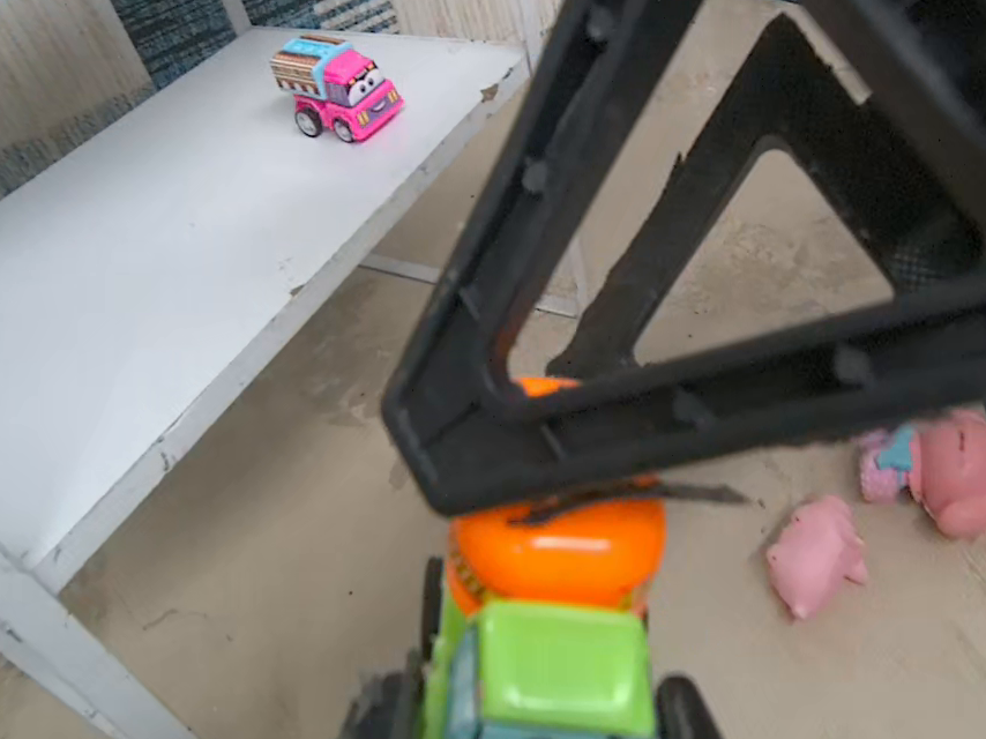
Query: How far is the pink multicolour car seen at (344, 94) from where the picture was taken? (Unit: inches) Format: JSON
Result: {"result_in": 13}
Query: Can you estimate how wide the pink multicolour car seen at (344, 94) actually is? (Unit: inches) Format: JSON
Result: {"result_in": 2}
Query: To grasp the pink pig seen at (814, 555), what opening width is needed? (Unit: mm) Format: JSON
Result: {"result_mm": 39}
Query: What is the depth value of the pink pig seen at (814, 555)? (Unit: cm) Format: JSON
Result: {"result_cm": 31}
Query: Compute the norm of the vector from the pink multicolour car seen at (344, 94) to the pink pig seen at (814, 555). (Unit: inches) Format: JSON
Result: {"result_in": 10}
